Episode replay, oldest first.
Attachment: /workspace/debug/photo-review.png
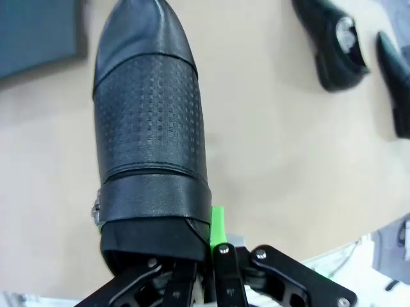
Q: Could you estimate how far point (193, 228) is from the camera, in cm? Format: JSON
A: {"estimate_cm": 10.5}
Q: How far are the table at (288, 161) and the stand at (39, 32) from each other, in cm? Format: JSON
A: {"estimate_cm": 44.8}
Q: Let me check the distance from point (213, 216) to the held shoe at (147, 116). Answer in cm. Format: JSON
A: {"estimate_cm": 6.8}
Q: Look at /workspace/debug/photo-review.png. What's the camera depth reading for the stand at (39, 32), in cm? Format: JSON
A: {"estimate_cm": 23.8}
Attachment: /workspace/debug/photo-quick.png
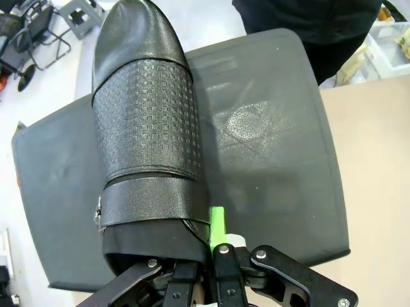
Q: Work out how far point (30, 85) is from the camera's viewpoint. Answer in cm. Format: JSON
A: {"estimate_cm": 194.9}
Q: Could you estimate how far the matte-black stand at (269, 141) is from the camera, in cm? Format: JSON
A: {"estimate_cm": 22.1}
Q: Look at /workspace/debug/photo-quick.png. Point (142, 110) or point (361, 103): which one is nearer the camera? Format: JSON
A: {"estimate": "point (142, 110)"}
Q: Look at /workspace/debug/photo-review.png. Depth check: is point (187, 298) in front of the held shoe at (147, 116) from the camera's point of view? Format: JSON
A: {"estimate": true}
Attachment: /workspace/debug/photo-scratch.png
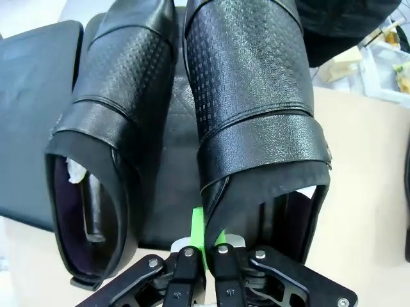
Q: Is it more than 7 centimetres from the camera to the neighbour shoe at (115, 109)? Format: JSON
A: {"estimate": true}
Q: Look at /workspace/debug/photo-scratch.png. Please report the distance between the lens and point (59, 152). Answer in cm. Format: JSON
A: {"estimate_cm": 11.6}
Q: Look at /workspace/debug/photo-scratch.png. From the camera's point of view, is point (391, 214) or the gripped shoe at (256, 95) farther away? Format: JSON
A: {"estimate": "point (391, 214)"}
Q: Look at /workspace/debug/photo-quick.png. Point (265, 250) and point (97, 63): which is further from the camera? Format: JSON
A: {"estimate": "point (97, 63)"}
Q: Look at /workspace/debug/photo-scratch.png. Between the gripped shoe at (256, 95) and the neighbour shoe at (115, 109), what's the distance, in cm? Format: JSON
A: {"estimate_cm": 9.1}
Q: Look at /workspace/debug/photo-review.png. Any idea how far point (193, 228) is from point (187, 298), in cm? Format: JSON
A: {"estimate_cm": 3.5}
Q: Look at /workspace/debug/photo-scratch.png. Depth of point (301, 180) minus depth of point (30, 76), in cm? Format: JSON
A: {"estimate_cm": -12.0}
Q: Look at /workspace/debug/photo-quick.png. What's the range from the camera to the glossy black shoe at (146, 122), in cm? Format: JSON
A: {"estimate_cm": 11.7}
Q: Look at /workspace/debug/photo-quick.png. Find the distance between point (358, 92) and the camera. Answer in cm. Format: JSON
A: {"estimate_cm": 29.8}
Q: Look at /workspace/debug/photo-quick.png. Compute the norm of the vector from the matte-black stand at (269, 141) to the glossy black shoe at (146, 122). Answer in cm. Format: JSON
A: {"estimate_cm": 13.9}
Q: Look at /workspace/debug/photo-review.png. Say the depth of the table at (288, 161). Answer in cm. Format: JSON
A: {"estimate_cm": 38.0}
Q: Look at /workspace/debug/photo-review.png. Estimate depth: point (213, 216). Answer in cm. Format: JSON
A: {"estimate_cm": 13.4}
